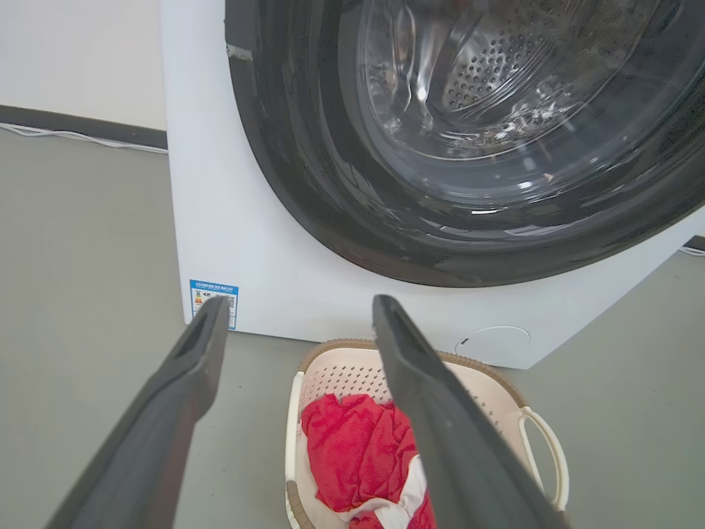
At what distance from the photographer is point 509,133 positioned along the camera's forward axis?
39.5 centimetres

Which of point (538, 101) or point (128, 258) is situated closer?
point (538, 101)

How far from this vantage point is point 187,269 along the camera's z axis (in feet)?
1.554

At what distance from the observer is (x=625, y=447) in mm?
627

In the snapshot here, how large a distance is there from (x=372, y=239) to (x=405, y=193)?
61mm

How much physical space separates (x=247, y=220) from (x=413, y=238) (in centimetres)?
19.3

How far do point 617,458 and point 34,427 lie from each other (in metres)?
0.851

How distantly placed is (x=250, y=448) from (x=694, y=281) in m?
1.173

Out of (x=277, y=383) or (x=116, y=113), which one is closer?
(x=277, y=383)

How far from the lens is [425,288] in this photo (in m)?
0.519

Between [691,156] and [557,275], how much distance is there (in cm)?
19.0

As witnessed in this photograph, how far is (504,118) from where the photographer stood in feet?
1.267

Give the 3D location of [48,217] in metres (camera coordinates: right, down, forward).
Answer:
(-0.618, -0.096, 0.649)

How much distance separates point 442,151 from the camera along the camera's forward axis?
0.392 meters

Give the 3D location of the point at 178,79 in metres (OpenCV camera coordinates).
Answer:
(-0.152, -0.163, 0.293)

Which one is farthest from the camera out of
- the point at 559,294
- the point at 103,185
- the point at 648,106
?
the point at 103,185

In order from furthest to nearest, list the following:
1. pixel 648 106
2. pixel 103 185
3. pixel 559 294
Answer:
pixel 103 185, pixel 559 294, pixel 648 106

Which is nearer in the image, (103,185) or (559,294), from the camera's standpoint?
(559,294)

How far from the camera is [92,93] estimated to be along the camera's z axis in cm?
85.9

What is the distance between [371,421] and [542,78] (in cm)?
44.7

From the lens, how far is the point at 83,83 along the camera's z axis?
2.727 ft

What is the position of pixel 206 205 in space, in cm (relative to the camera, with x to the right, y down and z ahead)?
(-16.9, -6.8, 39.8)

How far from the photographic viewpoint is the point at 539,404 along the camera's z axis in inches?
25.12
